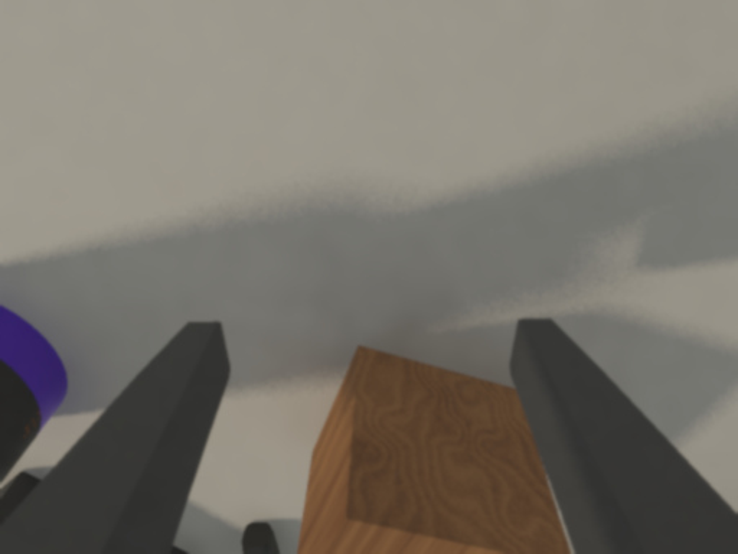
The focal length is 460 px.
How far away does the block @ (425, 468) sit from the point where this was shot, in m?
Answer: approximately 0.119 meters
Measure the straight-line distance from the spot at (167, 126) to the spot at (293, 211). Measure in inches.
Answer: approximately 1.4 inches
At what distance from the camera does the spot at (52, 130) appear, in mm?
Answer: approximately 114 millimeters
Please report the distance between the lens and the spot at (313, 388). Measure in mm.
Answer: approximately 160 millimeters
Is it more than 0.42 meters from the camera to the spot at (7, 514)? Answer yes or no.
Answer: no
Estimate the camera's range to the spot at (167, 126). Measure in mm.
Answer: approximately 113 millimeters
